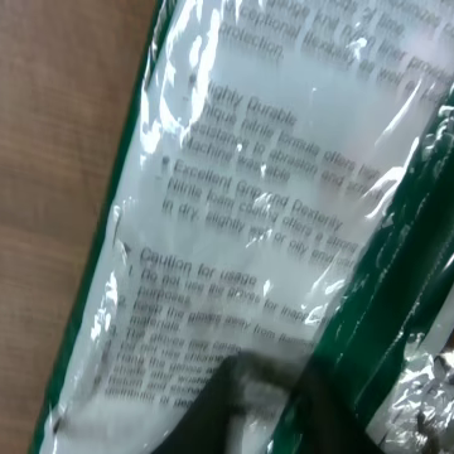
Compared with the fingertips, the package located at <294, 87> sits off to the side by 0.4 centimetres to the right.
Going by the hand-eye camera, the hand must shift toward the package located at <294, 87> up.
